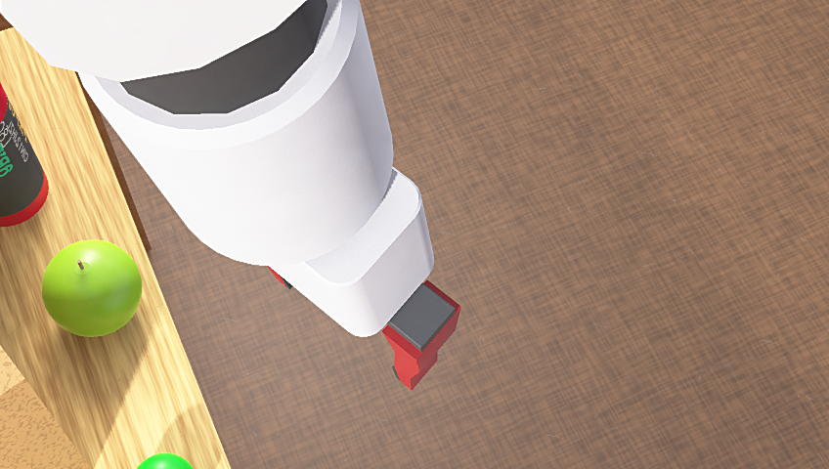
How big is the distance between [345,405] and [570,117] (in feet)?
1.919

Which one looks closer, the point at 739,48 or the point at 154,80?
the point at 154,80

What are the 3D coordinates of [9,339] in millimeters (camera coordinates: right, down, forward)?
(-285, 74, 850)

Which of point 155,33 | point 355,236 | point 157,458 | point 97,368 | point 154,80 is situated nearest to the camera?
point 155,33

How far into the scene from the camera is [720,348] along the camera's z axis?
1.709 m

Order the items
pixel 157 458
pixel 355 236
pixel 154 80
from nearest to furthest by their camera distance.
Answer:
pixel 154 80 < pixel 355 236 < pixel 157 458

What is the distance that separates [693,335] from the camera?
171.8 centimetres

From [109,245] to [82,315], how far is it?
0.171 ft

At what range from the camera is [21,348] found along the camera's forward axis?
2.780ft

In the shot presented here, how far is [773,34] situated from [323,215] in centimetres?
182.0

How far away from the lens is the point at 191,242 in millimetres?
1775

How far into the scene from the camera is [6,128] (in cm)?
81.3

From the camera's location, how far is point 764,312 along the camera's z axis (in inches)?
68.38

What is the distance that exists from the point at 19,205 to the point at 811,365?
1198mm

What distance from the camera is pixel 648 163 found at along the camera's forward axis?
185.2 cm

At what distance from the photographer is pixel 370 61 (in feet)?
0.890

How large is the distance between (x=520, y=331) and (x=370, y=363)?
0.714 ft

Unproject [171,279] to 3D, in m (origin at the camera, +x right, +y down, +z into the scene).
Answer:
(-0.351, 0.066, 1.746)

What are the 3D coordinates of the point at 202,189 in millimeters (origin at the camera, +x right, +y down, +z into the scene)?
(-46, -10, 263)

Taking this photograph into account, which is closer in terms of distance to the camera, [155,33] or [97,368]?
[155,33]

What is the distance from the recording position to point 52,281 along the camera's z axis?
0.810m

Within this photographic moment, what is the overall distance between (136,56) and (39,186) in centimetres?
74.0

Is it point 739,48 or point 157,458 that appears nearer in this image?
point 157,458
